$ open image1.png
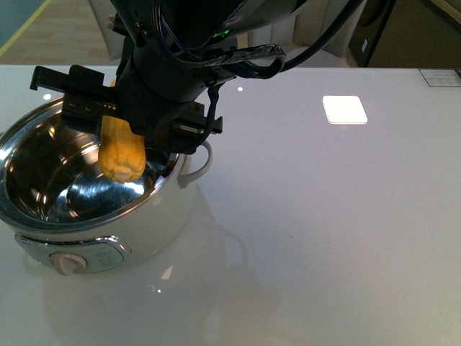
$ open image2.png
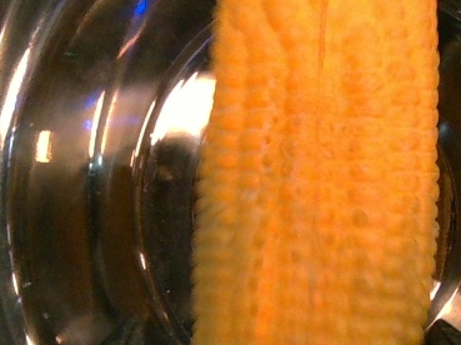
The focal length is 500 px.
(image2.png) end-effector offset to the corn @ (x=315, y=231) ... right: 0.5 cm, then up: 2.7 cm, then back: 0.4 cm
